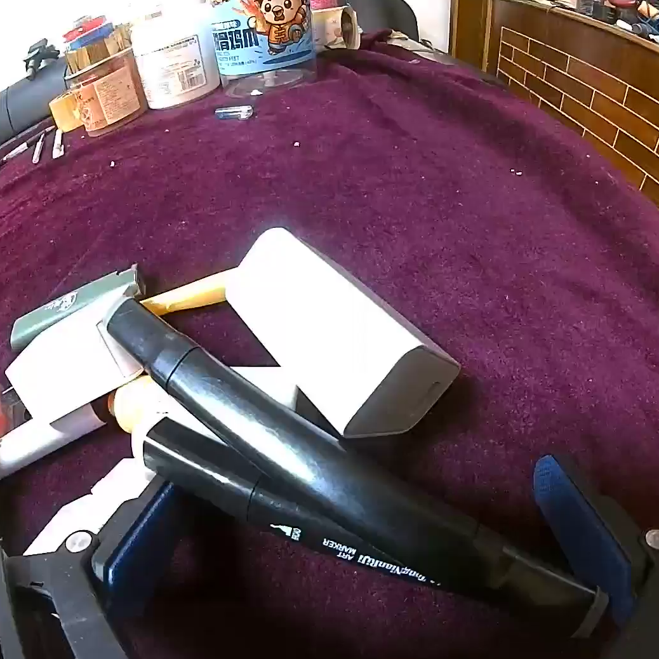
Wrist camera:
Sorting by position in the frame with the lowest in the image listed first, which of the white block at x=371, y=371 or the white bottle at x=173, y=42 comes first? Answer: the white block
With a horizontal ruler's zero at the left edge of the photo, which has the smaller reading, the white bottle at x=173, y=42 or the white block at x=371, y=371? Answer: the white bottle
A gripper sweeps horizontally across the image from the right edge to the left edge. Which does it pass first, the white block at x=371, y=371 or the white bottle at x=173, y=42? Answer: the white block
If the camera may only move in a straight line, which of the white bottle at x=173, y=42 or the white block at x=371, y=371 is the longer trip to bump? Answer: the white bottle
If the camera's near clipping plane were pushed steadily outward, which of the white block at x=371, y=371 or the white bottle at x=173, y=42 would get clipped first? Answer: the white block
